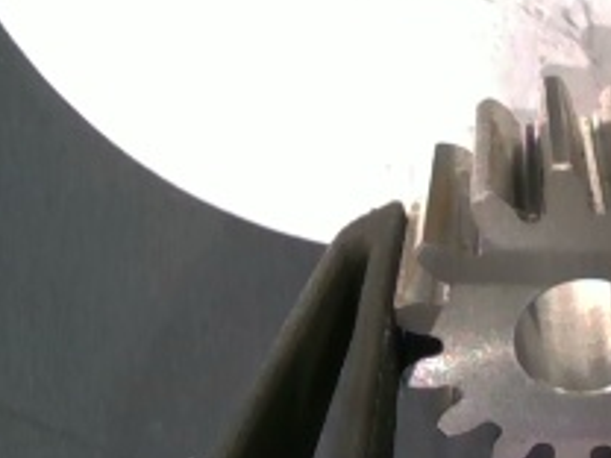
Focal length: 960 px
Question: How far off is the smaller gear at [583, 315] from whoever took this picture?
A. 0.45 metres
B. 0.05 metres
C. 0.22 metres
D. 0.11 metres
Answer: D. 0.11 metres

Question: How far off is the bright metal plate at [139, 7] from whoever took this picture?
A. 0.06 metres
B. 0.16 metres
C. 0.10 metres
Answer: B. 0.16 metres

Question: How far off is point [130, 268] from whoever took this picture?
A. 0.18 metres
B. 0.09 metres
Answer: A. 0.18 metres

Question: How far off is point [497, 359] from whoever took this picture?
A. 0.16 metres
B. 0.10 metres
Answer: B. 0.10 metres

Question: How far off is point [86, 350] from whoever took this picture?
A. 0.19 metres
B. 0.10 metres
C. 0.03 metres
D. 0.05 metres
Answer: A. 0.19 metres

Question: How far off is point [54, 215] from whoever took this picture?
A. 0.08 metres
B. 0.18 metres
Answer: B. 0.18 metres

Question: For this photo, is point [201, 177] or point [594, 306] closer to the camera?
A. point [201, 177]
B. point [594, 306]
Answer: B. point [594, 306]

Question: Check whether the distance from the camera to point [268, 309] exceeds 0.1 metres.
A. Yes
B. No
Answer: A. Yes

